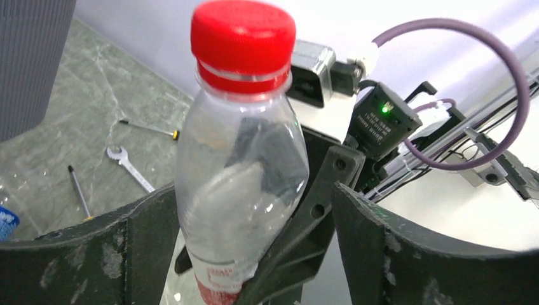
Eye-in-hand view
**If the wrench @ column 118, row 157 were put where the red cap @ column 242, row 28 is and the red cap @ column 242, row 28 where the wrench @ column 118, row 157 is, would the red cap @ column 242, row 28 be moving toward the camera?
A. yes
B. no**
B. no

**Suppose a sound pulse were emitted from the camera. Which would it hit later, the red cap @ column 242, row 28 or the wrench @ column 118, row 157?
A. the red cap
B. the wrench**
B. the wrench

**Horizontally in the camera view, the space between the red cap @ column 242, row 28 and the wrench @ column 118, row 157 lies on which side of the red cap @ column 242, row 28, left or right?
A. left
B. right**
A. left

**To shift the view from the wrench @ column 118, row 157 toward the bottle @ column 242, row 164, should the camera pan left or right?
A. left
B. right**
B. right

